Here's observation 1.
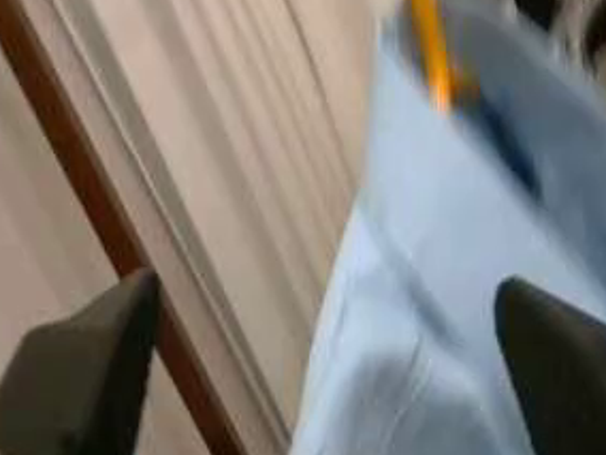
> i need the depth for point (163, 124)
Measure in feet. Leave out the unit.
4
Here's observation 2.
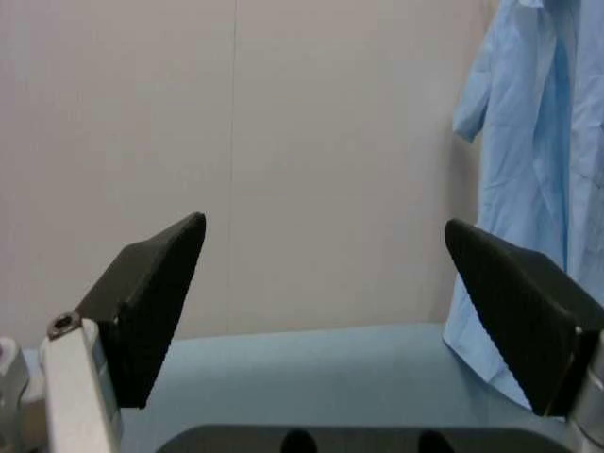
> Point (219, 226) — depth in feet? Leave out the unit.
2
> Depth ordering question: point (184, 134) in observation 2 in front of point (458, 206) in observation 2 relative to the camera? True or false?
true
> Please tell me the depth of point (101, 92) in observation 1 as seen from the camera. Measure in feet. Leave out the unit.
4
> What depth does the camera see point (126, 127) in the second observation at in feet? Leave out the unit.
2
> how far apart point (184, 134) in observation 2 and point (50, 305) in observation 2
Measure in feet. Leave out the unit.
1
